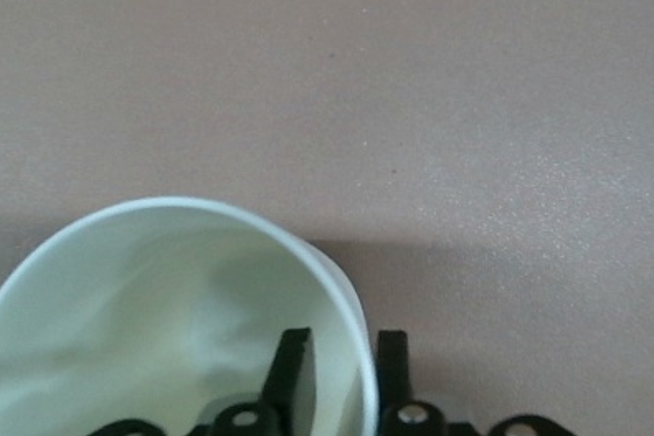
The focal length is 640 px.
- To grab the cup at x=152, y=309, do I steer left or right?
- left
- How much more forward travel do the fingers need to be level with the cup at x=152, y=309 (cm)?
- 0.8 cm
